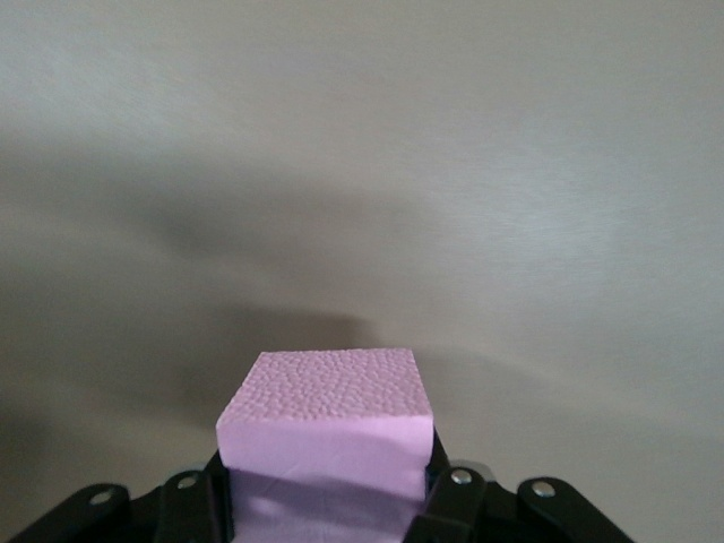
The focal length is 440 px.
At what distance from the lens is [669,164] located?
0.204 m

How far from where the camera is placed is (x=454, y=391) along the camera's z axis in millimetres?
224

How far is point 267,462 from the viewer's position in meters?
0.113

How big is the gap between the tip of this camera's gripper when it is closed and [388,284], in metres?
0.081

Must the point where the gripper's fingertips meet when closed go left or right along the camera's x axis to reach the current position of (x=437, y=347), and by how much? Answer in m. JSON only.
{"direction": "right", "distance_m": 0.047}

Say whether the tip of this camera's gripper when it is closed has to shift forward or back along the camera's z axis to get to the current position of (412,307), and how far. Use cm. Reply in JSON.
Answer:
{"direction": "forward", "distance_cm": 5.6}

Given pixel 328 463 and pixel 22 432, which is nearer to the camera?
pixel 328 463

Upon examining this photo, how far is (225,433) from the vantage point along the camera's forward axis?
11.2 cm

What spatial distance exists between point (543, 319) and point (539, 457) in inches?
2.90

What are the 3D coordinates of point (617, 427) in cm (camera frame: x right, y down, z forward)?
(12.9, 7.9, 22.2)

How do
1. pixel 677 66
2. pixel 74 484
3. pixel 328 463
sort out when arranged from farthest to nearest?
pixel 74 484, pixel 677 66, pixel 328 463

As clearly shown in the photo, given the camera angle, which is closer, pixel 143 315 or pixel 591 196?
pixel 591 196

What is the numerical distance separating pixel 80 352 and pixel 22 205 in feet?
0.269

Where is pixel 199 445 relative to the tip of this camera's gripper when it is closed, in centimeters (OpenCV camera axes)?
(-7.9, 3.3, 7.2)

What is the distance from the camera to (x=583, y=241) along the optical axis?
21.1cm

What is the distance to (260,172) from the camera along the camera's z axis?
0.215m

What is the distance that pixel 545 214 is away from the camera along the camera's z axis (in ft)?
0.690

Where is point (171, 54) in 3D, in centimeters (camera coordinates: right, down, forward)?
(-9.4, -10.6, 21.0)

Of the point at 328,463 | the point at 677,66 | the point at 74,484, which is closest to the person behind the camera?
the point at 328,463

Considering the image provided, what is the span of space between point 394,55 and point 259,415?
171mm

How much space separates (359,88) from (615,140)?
0.123 m

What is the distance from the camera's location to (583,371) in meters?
0.219

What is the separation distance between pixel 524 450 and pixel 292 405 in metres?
0.159

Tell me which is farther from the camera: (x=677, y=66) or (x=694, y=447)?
(x=694, y=447)

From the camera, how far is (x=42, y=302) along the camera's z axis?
0.230 metres

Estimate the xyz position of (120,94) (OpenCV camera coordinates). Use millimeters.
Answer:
(-121, -88, 214)
